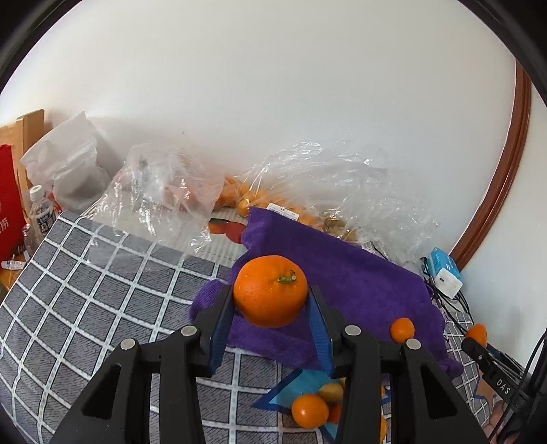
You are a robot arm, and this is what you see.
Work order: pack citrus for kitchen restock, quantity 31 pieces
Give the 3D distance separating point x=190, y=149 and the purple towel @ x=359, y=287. 421 millimeters
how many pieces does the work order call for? The work order calls for 31 pieces.
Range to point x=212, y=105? 349 millimeters
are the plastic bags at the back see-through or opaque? They are see-through, clear plastic.
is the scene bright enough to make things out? Yes, the scene is brightly lit and things are easy to make out.
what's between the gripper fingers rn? A round orange fruit is between the gripper's fingertips.
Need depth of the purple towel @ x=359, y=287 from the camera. 310 millimeters
